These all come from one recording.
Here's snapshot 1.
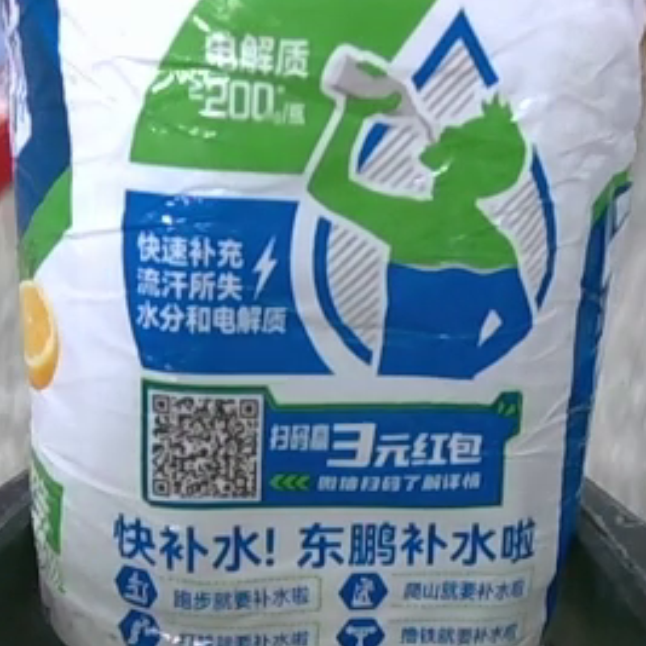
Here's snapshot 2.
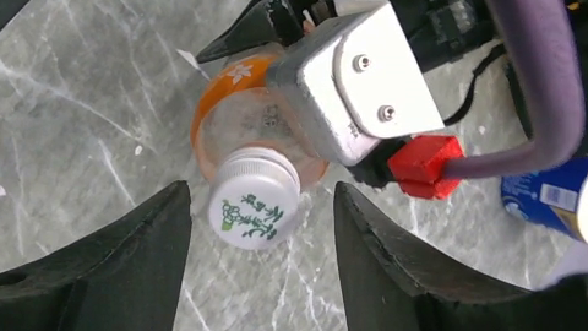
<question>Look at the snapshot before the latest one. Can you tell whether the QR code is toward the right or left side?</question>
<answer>Left.</answer>
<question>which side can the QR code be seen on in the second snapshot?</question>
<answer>Right.</answer>
